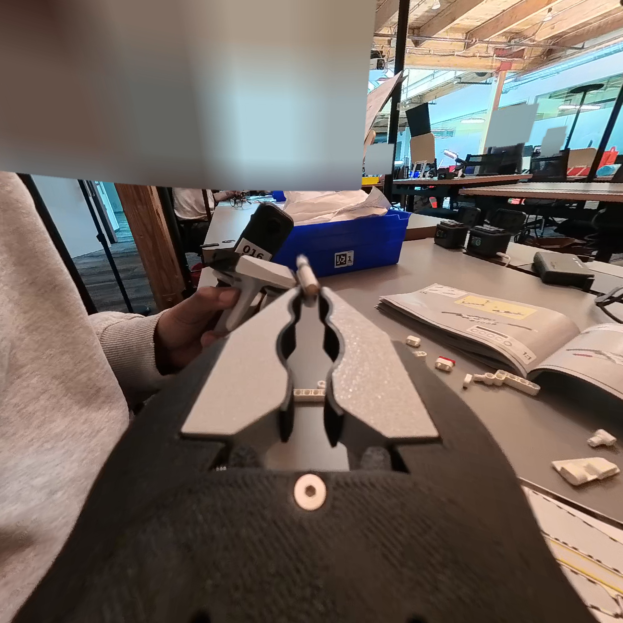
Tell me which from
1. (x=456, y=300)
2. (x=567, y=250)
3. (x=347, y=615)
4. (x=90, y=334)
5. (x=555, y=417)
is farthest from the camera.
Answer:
(x=567, y=250)

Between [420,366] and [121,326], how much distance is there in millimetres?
296

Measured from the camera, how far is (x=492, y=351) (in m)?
0.255

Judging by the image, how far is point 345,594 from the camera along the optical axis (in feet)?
0.127

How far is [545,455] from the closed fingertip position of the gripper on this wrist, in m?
0.198

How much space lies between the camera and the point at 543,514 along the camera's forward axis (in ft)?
0.484

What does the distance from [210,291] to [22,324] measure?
13.7 centimetres

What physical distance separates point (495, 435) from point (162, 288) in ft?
6.349

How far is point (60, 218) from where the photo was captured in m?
3.408

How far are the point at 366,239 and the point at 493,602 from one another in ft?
1.636

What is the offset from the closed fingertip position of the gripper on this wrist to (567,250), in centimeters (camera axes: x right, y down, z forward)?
(175.5, -40.1, 164.2)

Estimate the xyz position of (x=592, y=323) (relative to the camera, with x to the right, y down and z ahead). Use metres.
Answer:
(0.342, 0.015, 0.318)

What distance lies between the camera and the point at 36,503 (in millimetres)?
127

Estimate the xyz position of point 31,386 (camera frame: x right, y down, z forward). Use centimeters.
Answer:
(-20.1, 5.4, 18.8)

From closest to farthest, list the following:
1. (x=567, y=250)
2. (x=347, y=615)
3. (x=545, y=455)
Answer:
(x=347, y=615) < (x=545, y=455) < (x=567, y=250)

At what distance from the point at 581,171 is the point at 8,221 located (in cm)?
486.7

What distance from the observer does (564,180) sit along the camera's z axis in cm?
297.5

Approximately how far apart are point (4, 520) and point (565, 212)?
224.2 cm

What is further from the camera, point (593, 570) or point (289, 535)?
point (593, 570)

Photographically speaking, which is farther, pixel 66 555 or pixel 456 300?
pixel 456 300

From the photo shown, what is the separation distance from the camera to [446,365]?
255mm

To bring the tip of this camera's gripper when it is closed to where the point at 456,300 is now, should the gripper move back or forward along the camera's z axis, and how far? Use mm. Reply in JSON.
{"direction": "forward", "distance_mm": 208}

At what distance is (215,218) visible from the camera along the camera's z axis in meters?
1.118

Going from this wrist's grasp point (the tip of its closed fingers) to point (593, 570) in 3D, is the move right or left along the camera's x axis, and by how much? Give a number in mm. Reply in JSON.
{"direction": "right", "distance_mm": 136}

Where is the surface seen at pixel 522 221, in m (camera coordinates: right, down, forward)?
(0.428, -0.183, 0.530)

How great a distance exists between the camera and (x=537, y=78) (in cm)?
490.6

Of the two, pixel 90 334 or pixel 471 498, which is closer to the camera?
pixel 471 498
